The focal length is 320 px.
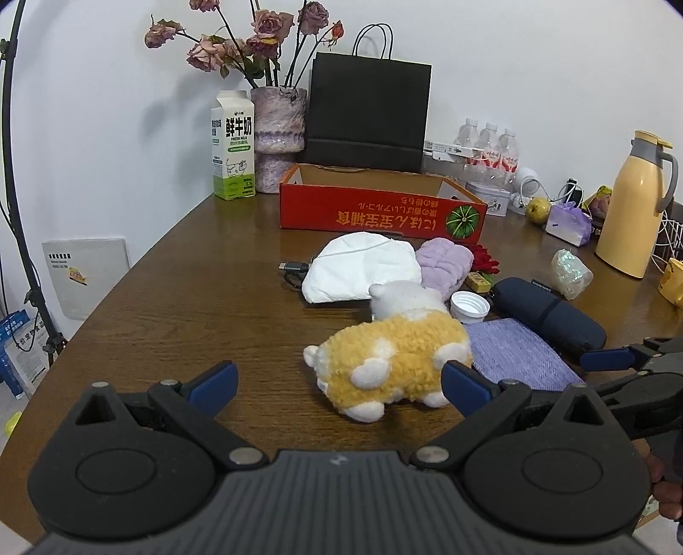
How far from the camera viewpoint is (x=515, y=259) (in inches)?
18.03

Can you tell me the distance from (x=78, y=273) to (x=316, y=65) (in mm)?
993

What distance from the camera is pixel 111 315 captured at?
257mm

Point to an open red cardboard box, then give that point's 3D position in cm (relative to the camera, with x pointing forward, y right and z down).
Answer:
[380, 214], at (46.6, 6.0, -10.5)

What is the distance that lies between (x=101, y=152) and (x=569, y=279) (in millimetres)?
1104

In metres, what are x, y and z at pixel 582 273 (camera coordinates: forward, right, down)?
(0.325, 0.315, -0.014)

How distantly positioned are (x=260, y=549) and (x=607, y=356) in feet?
0.931

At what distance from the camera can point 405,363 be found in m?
0.179

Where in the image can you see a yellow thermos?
(632,205)

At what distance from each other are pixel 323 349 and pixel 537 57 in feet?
3.220

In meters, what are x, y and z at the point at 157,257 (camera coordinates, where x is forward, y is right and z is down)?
(0.372, -0.243, -0.036)

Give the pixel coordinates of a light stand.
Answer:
(26,256)

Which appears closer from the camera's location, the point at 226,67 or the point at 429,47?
the point at 226,67

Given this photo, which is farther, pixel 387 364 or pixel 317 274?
pixel 317 274

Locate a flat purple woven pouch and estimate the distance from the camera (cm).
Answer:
[521,354], 24.3 cm

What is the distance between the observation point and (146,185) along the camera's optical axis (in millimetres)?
737

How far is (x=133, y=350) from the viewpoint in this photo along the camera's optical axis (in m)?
0.222

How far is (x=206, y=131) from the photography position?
0.689m

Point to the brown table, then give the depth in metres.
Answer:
(192, 299), 0.297 metres

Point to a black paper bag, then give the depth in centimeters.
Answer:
(369,115), 60.5 centimeters

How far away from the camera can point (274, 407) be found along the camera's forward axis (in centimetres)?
19.5

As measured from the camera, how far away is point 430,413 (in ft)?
0.647

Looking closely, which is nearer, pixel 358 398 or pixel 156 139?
pixel 358 398
